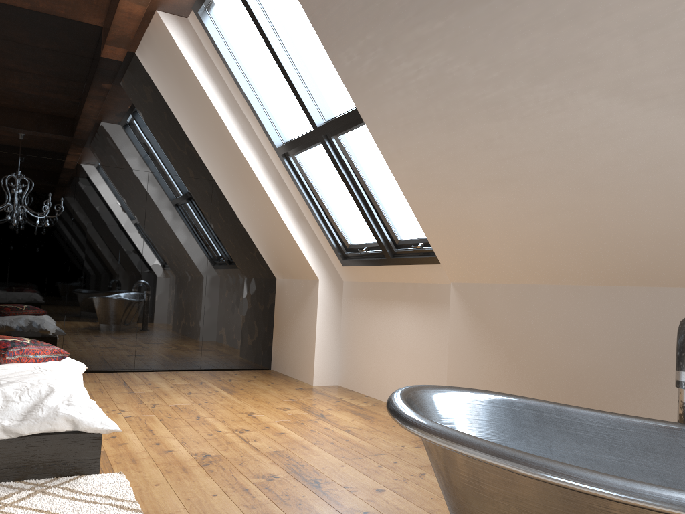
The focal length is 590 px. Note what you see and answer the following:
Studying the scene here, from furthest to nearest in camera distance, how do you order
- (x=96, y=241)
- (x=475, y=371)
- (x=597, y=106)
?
(x=96, y=241) → (x=475, y=371) → (x=597, y=106)

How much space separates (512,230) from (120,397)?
320cm

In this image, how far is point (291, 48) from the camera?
426 centimetres

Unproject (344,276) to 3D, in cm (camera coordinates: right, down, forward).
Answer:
(2, 19, 568)

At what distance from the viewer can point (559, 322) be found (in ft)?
10.1

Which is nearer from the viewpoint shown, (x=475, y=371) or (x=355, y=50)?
(x=355, y=50)

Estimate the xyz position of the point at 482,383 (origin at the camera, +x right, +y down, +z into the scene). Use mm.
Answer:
(840, 759, 3554)

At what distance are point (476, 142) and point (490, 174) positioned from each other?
179 millimetres

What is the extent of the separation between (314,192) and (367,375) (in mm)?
1687

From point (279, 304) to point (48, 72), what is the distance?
319cm

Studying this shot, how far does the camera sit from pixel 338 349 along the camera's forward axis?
18.8 ft

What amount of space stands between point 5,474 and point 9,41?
439cm

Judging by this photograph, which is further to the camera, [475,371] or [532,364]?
[475,371]

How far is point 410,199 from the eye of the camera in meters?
3.70

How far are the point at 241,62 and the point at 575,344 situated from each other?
3.49 m

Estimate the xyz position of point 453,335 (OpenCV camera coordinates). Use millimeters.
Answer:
(718, 507, 3824)

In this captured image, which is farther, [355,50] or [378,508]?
[355,50]

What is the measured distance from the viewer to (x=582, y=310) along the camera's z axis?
116 inches

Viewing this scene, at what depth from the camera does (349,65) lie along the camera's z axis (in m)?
3.40

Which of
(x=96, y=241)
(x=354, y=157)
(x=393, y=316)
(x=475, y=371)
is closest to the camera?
(x=475, y=371)

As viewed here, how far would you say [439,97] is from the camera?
298cm

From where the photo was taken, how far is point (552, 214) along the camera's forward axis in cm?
285

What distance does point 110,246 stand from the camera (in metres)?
5.80
